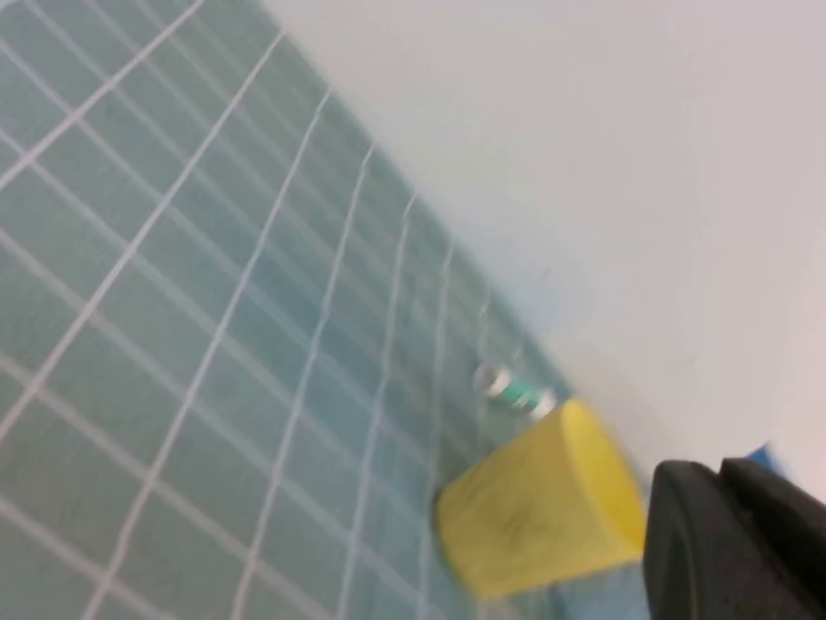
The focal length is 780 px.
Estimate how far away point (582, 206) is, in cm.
62.0
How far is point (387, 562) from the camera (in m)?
0.35
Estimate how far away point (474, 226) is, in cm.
63.7
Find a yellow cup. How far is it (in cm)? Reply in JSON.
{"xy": [549, 510], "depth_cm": 35.5}
